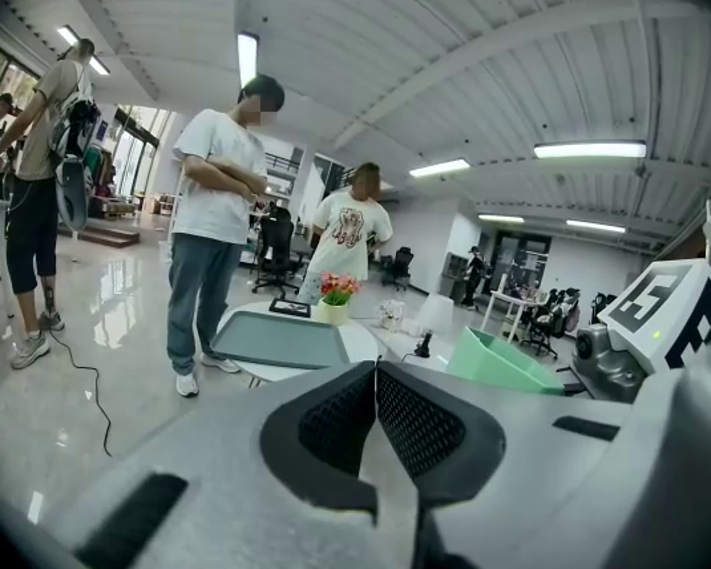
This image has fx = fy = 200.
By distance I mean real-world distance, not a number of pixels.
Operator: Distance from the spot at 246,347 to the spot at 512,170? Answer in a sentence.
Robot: A string stretched from the spot at 512,170 to the spot at 246,347 would measure 4.07 m.
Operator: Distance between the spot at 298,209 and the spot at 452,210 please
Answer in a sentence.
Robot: Measured in 3D, the distance from the spot at 298,209 to the spot at 452,210 is 3.65 m.
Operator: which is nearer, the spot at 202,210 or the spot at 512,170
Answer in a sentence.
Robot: Comparing the spot at 202,210 with the spot at 512,170, the nearer to the camera is the spot at 202,210.
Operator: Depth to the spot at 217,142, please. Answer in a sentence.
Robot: The spot at 217,142 is at a depth of 0.64 m.
